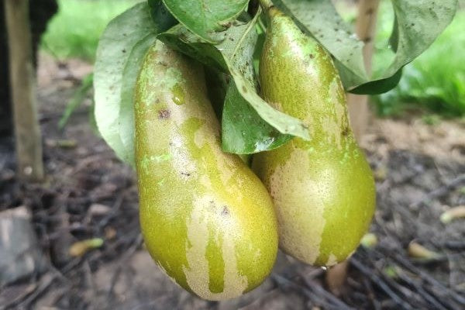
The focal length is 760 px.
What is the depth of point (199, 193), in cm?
34.6
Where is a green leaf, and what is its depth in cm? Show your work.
Position in the image: (237, 73)
Opposite edges: (180, 25), (304, 138)
Apparent size = √((304 - 180)² + (138 - 25)²) = 168 px
True size ≈ 7.6 cm
Distance from the camera = focal length × true size / apparent size = 760 × 7.6 / 168 = 34.4 cm
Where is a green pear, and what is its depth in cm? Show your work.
Position in the image: (319, 163)
Opposite edges: (287, 16), (333, 263)
Apparent size = √((333 - 287)² + (263 - 16)²) = 251 px
True size ≈ 12.2 cm
Distance from the camera = focal length × true size / apparent size = 760 × 12.2 / 251 = 36.9 cm
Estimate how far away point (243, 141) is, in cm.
34.5
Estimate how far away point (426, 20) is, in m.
0.38
